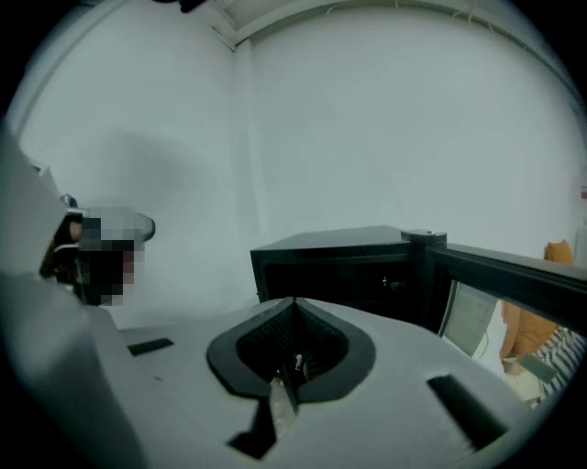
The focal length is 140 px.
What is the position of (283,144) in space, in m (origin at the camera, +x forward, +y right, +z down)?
(0.598, -0.049, -0.425)

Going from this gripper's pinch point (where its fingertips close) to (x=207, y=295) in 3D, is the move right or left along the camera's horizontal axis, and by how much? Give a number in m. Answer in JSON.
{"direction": "left", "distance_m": 0.354}

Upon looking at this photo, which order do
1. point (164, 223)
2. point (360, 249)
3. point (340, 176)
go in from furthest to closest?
1. point (340, 176)
2. point (164, 223)
3. point (360, 249)

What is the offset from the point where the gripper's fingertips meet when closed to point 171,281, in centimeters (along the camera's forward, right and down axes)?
(27.1, -42.1, 12.0)

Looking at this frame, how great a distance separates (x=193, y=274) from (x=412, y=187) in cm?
92.9

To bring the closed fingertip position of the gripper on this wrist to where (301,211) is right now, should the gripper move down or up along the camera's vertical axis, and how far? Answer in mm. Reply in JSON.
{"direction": "up", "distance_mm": 147}

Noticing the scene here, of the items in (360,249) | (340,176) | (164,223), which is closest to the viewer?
(360,249)

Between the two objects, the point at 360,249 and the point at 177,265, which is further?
the point at 177,265

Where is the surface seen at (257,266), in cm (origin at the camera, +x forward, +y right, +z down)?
(31.7, -8.7, 8.0)

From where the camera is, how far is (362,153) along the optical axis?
1.616ft

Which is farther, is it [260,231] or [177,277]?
[260,231]

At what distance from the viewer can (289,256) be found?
286mm

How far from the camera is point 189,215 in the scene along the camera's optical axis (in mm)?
475

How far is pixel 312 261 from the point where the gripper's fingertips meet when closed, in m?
0.164

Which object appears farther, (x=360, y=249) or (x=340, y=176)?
(x=340, y=176)

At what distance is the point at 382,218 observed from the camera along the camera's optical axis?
19.40 inches

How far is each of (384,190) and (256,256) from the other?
0.527 meters

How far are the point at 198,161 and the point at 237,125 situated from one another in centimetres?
36.0

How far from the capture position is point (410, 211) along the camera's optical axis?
1.483 ft

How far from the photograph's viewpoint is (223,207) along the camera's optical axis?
2.081 feet

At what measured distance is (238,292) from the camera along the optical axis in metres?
0.644

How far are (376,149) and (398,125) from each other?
17.2cm

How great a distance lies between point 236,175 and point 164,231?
1.463 ft

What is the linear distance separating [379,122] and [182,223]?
2.978 ft

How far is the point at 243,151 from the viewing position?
654 millimetres

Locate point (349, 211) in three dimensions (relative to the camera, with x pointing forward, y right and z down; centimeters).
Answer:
(53.4, 22.6, -8.7)

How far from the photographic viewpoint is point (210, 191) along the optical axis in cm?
57.0
